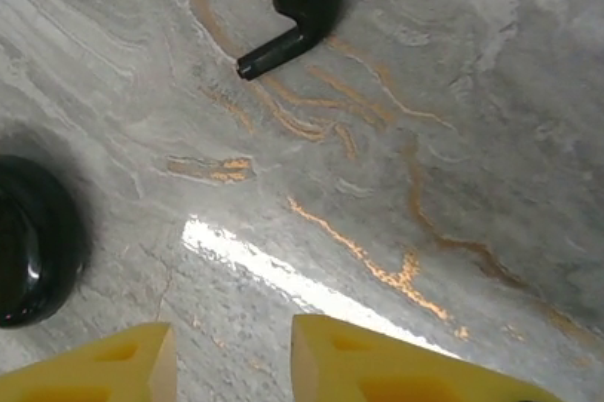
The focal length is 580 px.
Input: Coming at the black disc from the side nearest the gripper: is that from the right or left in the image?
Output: Right
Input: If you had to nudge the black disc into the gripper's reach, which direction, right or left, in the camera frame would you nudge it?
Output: Right
